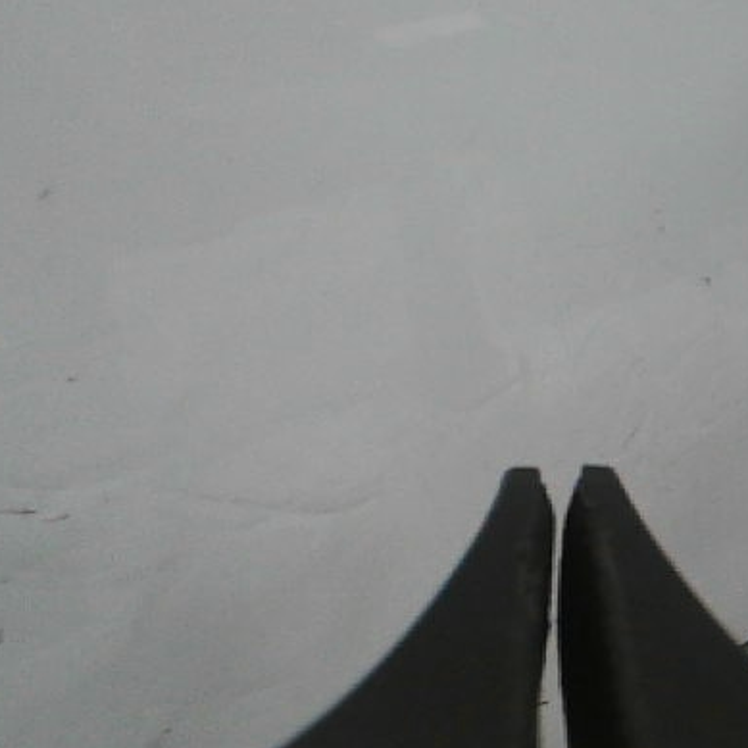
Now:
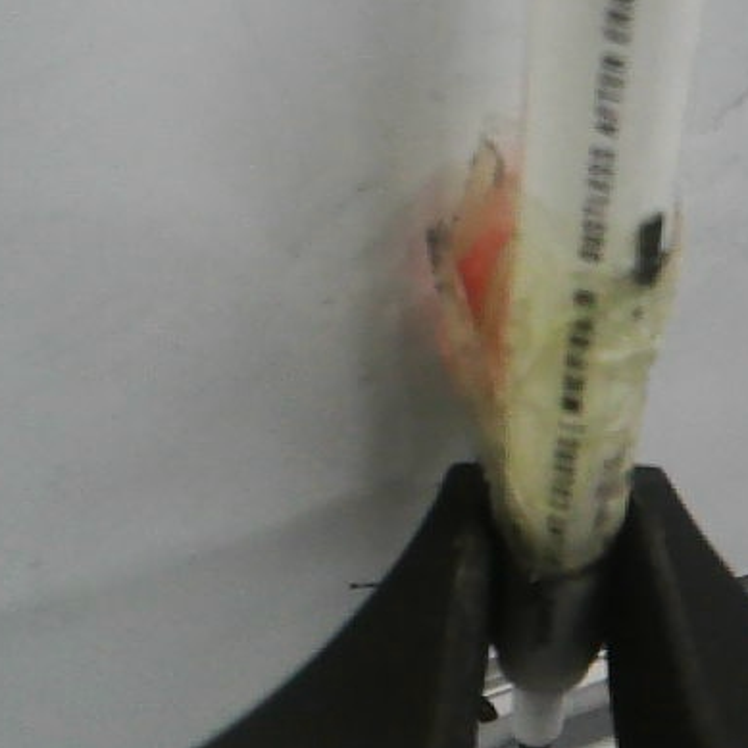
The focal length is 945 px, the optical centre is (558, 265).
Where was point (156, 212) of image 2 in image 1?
[413, 585]
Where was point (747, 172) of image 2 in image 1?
[648, 462]
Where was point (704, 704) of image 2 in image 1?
on the gripper
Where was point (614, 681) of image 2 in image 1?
on the gripper
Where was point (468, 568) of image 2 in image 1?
on the gripper
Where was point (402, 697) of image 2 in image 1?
on the gripper
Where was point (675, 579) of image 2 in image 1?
on the gripper
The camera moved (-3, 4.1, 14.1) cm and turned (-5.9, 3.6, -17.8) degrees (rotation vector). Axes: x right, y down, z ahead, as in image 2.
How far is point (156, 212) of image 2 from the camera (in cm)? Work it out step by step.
In image 1: (413, 585)
Lens distortion: small
Corrected for the turn = (413, 585) rotated by (5.9, -3.6, 17.8) degrees = (282, 418)
Parallax in y = 418 - 212 = 206 px
Pixels from centre = 418 - 265 = 153 px
Depth = (focal length * move down - pixels from centre * move ahead) / parallax = (945 * 4.1 - 153 * 14.1) / 206 = (3874.5 - 2157.3) / 206 = 1717.2 / 206 = 8.3 cm
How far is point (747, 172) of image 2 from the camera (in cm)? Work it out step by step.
In image 1: (648, 462)
Lens distortion: small
Corrected for the turn = (648, 462) rotated by (5.9, -3.6, 17.8) degrees = (540, 372)
Parallax in x = 540 - 747 = -207 px
Pixels from centre = 540 - 558 = -18 px
Depth = (focal length * move right - pixels from centre * move ahead) / parallax = (945 * (-3) - (-18) * 14.1) / (-207) = (-2835 - (-253.8)) / (-207) = -2581.2 / (-207) = 12.5 cm
